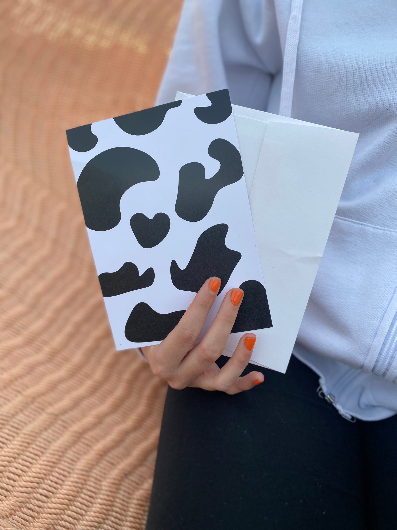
Query: What's the difference between how far the point at (139, 433) is and how far the white envelope near (289, 213) is from the camera? Report lengths in meters. Leave out the unit.
Result: 0.068
Query: What's the difference between how far the point at (148, 383) is and how far the point at (276, 249) is from the camera? Report lengths in meters. Leave out the unit.
Result: 0.094
Query: How far apart, point to point, are the white envelope near (289, 213) and the point at (148, 383)? Report lengths in meters. Leave out the unit.
Result: 0.192
Query: How far away does the cow print postcard sit from the point where this was shot? Report lengths in meters. Leave out the unit.
Result: 0.298
Query: is the point at (394, 36) further away than 0.6 m from cam
Answer yes or no.
Result: No.
Query: How much distance lies between the point at (139, 433) and the cow print postcard near (168, 215), point to point? Report lengths in meters. Leave out the unit.
Result: 0.177
